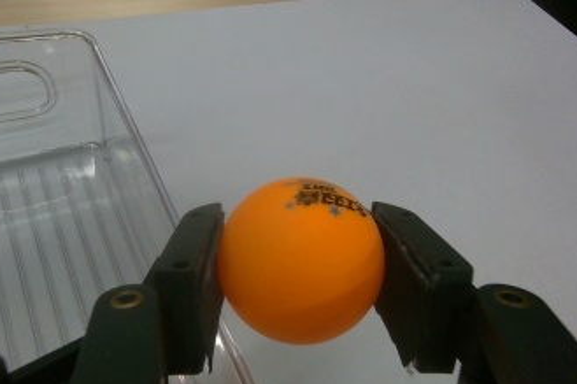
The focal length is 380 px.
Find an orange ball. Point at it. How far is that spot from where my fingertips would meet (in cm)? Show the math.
Where the fingertips would meet: pixel (292, 235), depth ≈ 11.4 cm
Orange ball: pixel (302, 244), depth ≈ 6.8 cm
Forward = object depth - fingertip depth = 6.8 - 11.4 = -4.6 cm
Right of the fingertips ≈ -0.2 cm
Down from the fingertips ≈ -0.1 cm
Straight-line distance = √(forward² + right² + down²) = √((-4.6)² + (-0.2)² + (-0.1)²) = 4.6 cm
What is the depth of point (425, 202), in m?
0.267
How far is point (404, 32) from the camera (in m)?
0.383
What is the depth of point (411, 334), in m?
0.074
